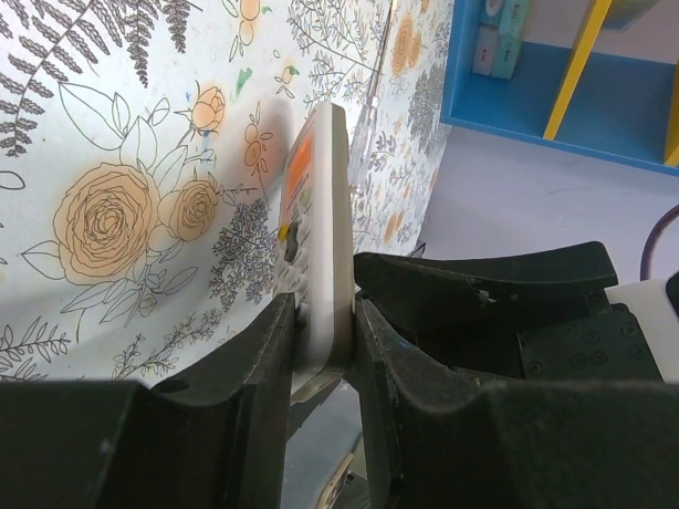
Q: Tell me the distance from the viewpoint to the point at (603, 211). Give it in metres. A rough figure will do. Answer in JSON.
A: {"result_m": 0.69}
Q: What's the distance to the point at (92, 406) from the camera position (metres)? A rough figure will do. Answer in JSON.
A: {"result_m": 0.03}
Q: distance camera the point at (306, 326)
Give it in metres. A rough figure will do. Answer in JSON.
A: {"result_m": 0.14}
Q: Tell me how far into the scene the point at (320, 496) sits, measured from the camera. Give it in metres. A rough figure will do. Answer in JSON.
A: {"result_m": 0.70}
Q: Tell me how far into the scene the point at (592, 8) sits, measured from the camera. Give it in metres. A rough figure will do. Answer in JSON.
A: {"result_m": 0.42}
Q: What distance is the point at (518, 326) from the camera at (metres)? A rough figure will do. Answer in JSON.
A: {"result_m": 0.21}
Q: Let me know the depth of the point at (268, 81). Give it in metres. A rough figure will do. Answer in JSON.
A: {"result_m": 0.19}
